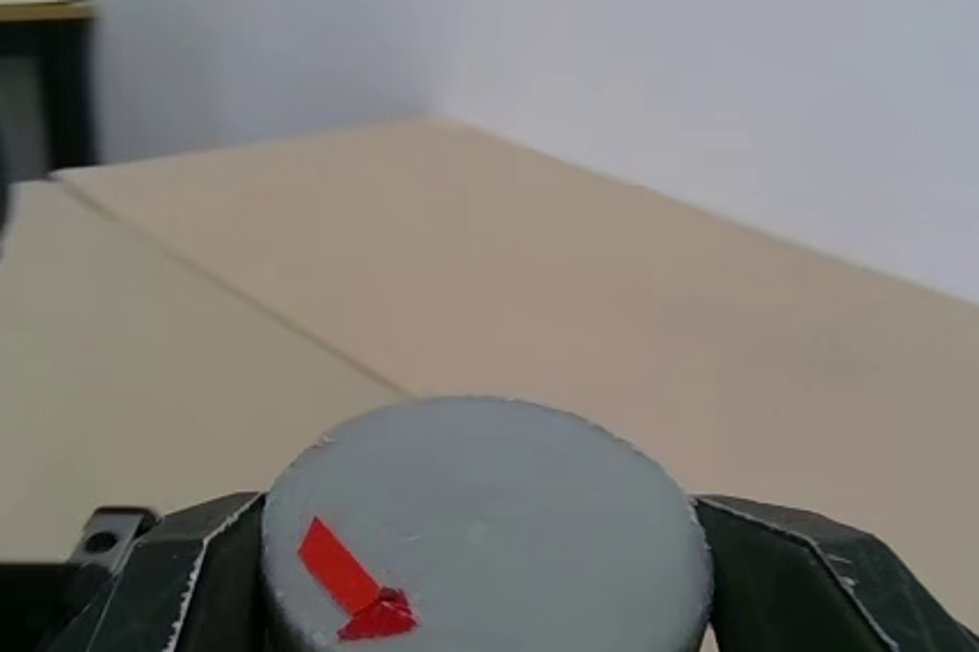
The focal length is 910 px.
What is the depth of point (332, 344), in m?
0.451
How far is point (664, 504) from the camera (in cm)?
9.4
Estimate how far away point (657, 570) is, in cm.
8.7
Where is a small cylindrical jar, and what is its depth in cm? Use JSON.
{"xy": [492, 573], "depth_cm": 8.5}
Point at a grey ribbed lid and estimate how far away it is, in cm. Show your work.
Position in the image: (543, 545)
Endpoints: (268, 584), (710, 584)
Size in pixels = 710 - 268 = 442 px
Real size ≈ 4.2 cm
Distance from the camera = focal length · real size / size in pixels = 910 · 4.2 / 442 = 8.6 cm
